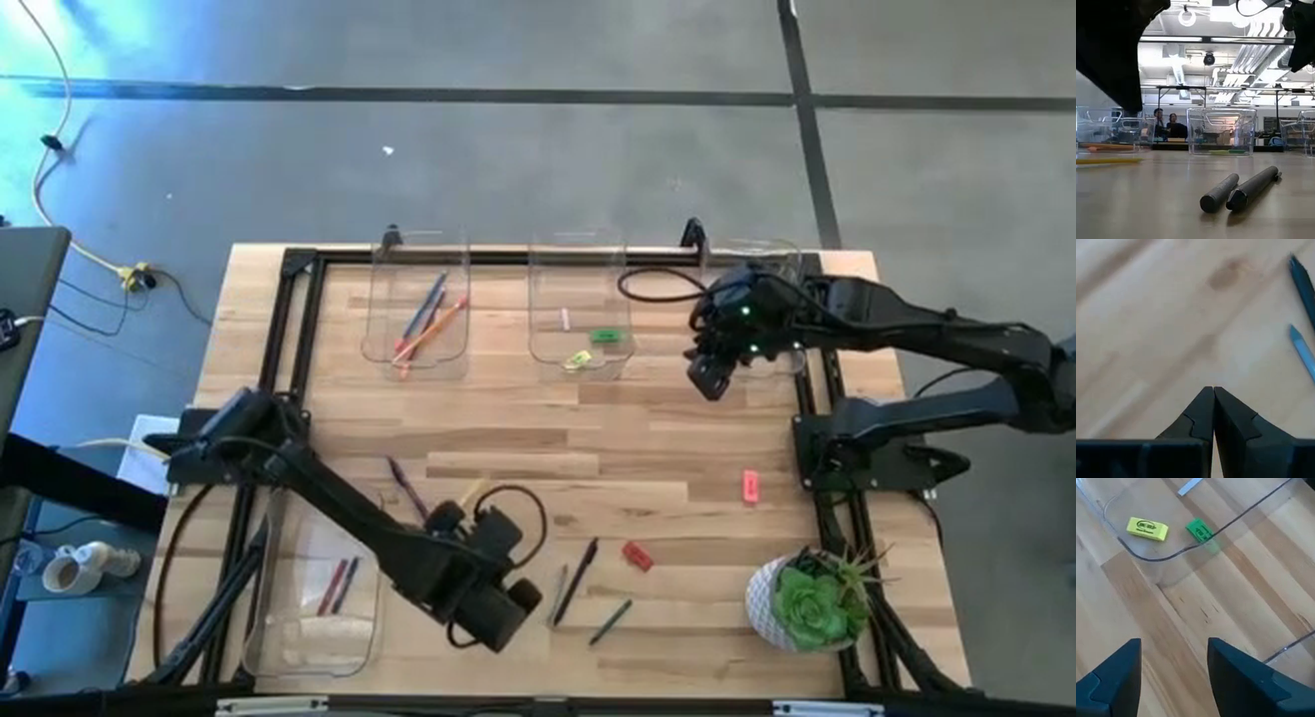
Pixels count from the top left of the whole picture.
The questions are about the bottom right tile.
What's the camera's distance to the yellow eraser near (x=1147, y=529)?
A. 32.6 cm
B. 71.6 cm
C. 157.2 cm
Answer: A
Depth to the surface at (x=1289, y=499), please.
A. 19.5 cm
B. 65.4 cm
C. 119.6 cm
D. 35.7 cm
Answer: D
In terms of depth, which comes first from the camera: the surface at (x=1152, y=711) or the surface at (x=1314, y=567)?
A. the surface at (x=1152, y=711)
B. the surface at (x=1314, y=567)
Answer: A
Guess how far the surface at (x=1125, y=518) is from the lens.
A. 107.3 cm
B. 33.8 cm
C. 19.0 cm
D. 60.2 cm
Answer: B
